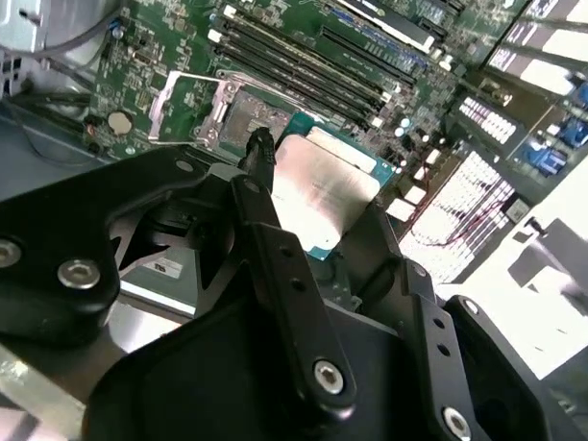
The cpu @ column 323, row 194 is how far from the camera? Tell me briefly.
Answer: The depth at the cpu @ column 323, row 194 is 0.155 m.
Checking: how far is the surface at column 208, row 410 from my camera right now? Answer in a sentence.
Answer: The range from the camera to the surface at column 208, row 410 is 0.058 m.
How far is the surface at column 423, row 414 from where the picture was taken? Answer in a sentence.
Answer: The surface at column 423, row 414 sits 0.070 m from the camera.
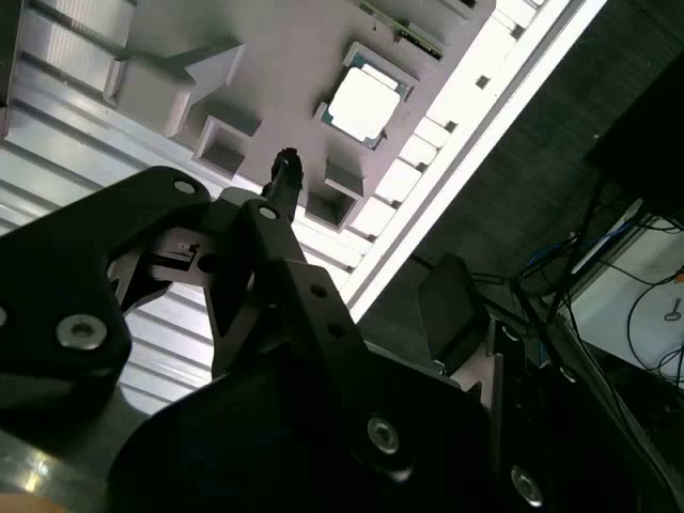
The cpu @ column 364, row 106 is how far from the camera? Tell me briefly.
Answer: The depth at the cpu @ column 364, row 106 is 0.211 m.
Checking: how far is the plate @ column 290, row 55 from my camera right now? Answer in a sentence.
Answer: The range from the camera to the plate @ column 290, row 55 is 0.210 m.
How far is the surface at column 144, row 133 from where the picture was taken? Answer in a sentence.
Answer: The surface at column 144, row 133 sits 0.234 m from the camera.
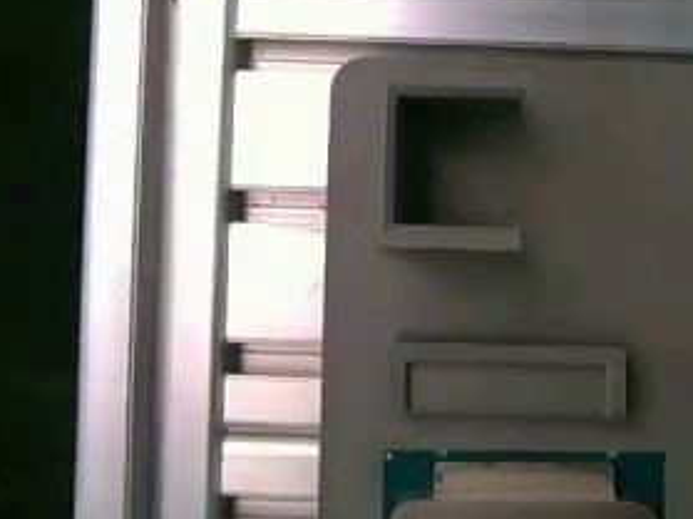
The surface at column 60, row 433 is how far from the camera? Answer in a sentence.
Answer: The depth at the surface at column 60, row 433 is 1.147 m.
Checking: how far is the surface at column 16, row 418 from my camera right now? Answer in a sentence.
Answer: The range from the camera to the surface at column 16, row 418 is 1.152 m.
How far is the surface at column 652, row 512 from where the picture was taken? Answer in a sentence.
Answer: The surface at column 652, row 512 sits 0.156 m from the camera.
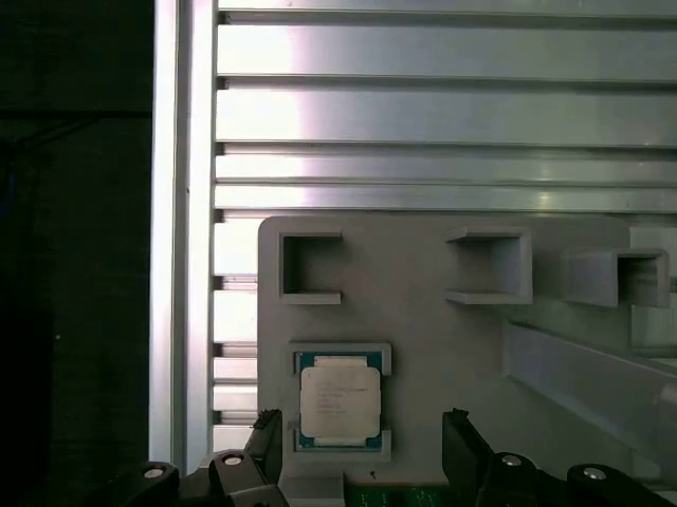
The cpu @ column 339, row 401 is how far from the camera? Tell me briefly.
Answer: The depth at the cpu @ column 339, row 401 is 0.224 m.
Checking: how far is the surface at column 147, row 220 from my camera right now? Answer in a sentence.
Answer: The range from the camera to the surface at column 147, row 220 is 1.081 m.
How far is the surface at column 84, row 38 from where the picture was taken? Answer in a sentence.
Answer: The surface at column 84, row 38 sits 1.094 m from the camera.
